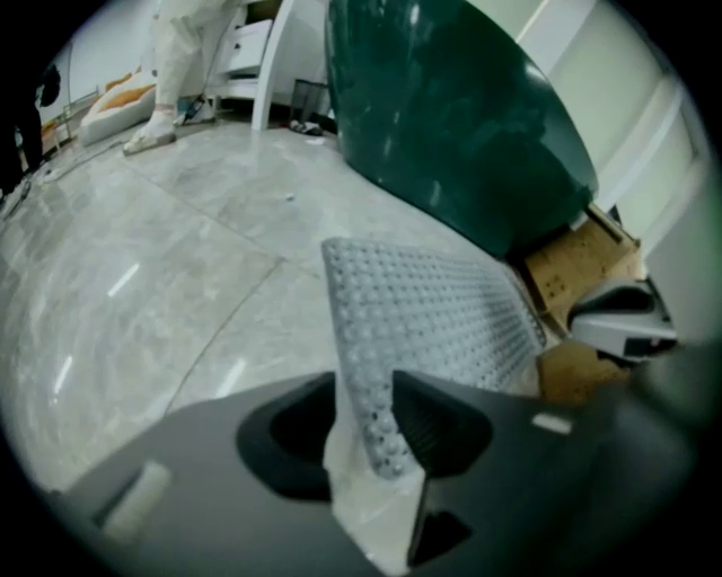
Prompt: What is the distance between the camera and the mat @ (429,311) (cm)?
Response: 28.0

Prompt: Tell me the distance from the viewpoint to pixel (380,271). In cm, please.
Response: 28.7

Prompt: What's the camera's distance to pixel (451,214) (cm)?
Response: 51.4

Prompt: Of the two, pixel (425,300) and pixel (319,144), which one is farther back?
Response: pixel (319,144)

